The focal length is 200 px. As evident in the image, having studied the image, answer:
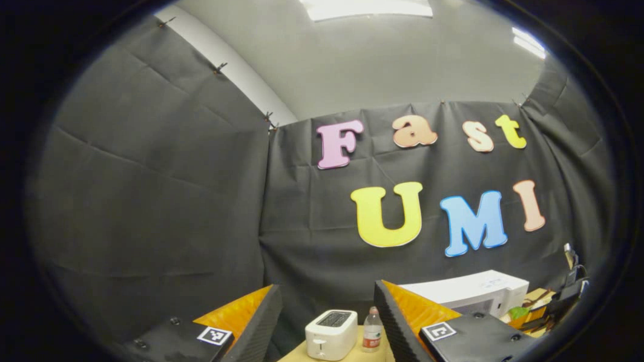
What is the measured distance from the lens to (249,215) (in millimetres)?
914

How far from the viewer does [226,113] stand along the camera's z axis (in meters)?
0.927

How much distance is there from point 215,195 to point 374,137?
0.923 m

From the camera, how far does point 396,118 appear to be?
111.8 centimetres

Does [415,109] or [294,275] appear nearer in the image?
[294,275]

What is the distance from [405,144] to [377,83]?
1706 millimetres

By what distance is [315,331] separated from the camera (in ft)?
1.383

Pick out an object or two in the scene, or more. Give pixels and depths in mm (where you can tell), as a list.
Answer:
- white toaster (331, 335): 399 mm
- small water bottle (371, 329)
- microwave (470, 291): 363 mm

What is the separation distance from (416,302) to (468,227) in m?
0.895

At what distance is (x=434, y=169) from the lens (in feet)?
2.913

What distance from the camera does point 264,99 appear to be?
2201 millimetres

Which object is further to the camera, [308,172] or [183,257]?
[308,172]

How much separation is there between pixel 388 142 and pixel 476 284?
3.013 feet

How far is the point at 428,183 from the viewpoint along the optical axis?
86.3 cm

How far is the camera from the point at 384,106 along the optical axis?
1.206 meters

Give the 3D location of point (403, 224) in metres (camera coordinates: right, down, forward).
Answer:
(0.377, 0.221, 0.816)

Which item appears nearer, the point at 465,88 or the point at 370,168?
the point at 370,168

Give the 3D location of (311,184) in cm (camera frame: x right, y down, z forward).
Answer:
(-5.8, 2.4, 105.6)
